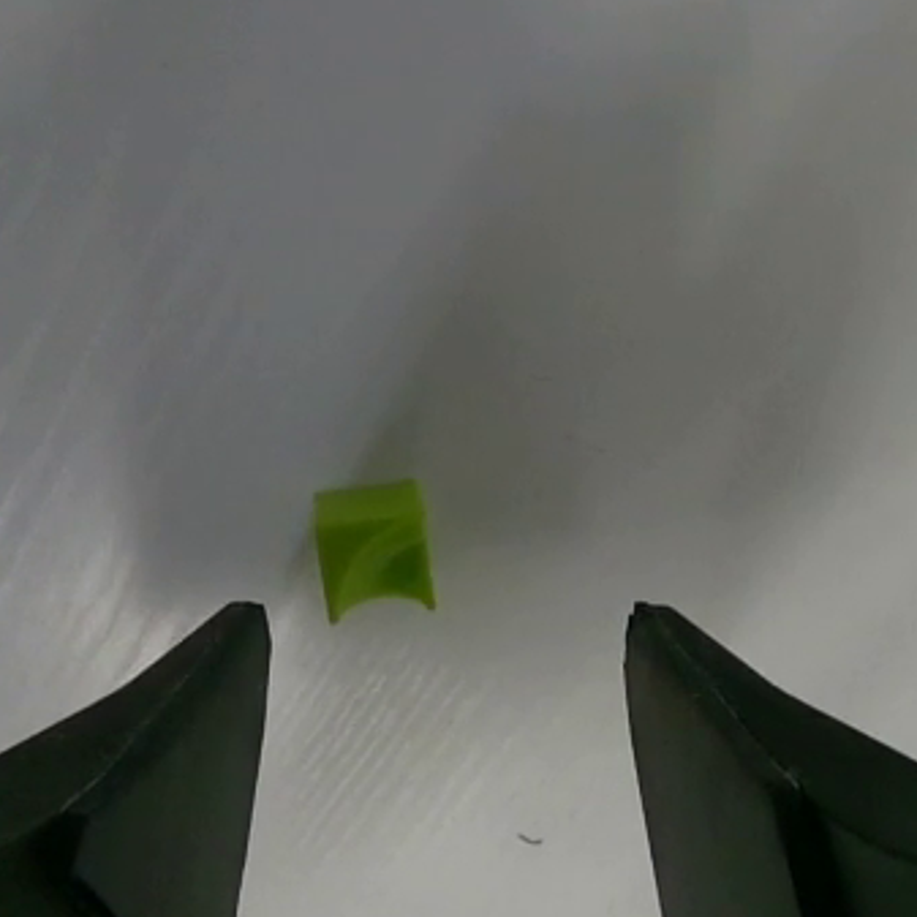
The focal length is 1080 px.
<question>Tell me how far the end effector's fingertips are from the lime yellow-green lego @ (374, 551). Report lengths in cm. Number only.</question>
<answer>1.6</answer>
